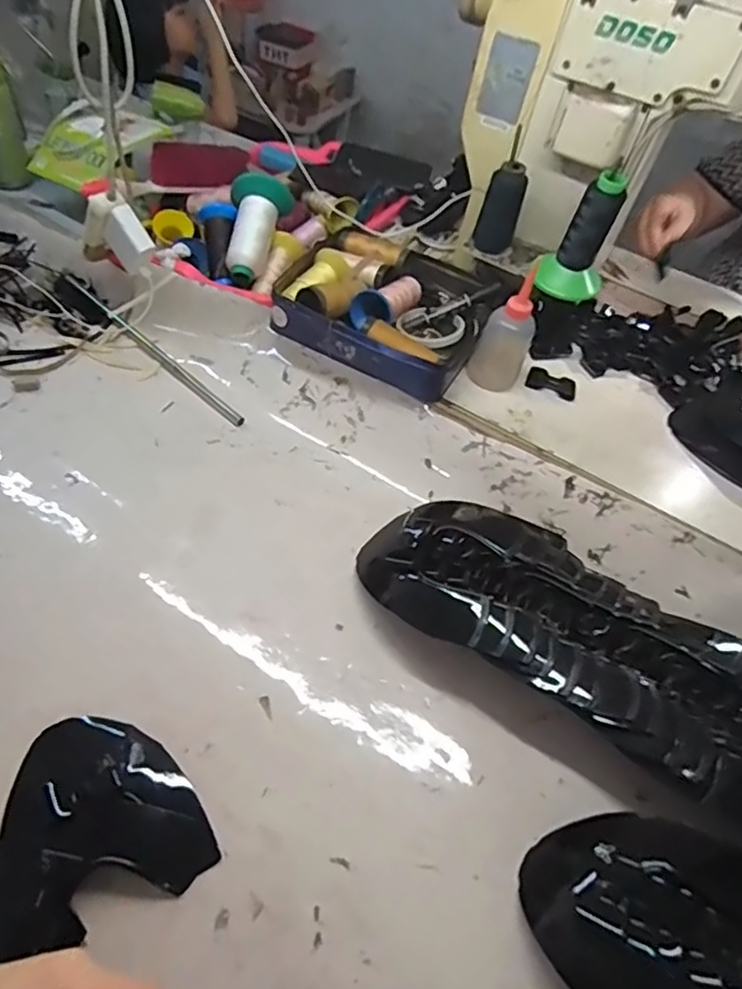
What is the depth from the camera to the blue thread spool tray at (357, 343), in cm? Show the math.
Opposite edges: (276, 292), (457, 376)
Actual size across the line of sight ≈ 27.1 cm
Size in the image = √((457 − 276)² + (376 − 292)²) = 200 px
Focal length ≈ 630 px
Distance = focal length × actual size / size in the image = 630 × 27.1 / 200 = 85.4 cm
